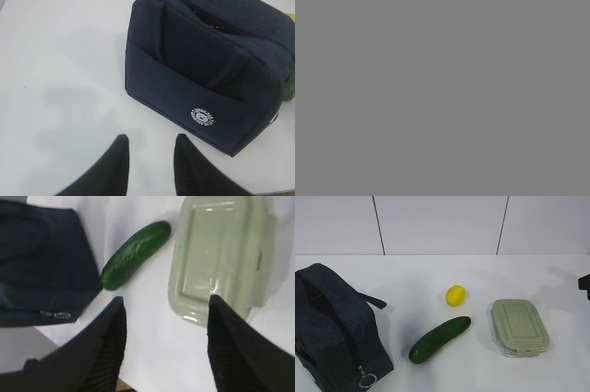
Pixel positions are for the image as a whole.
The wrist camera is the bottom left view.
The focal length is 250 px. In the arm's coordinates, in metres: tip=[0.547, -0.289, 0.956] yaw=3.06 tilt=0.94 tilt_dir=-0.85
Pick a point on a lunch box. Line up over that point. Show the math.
Lunch box: pixel (221, 254)
Going straight down, the gripper lands at: (292, 307)
Offset right in the picture ≈ -0.039 m
Offset up in the picture ≈ 0.050 m
Picture right, in the arm's axes = (cos(yaw), sin(yaw)) = (cos(3.06), sin(3.06)) = (-0.997, 0.082)
Picture up, in the arm's axes = (-sin(yaw), cos(yaw)) = (-0.082, -0.997)
Move = offset right * picture right + offset up * picture up = -0.039 * (-0.997, 0.082) + 0.050 * (-0.082, -0.997) = (0.035, -0.053) m
New position = tip + move = (0.547, -0.289) + (0.035, -0.053) = (0.582, -0.342) m
Length of the move = sqrt(0.035^2 + (-0.053)^2) = 0.064 m
Lined up already (within 0.02 m)? 0.064 >= 0.02, so no
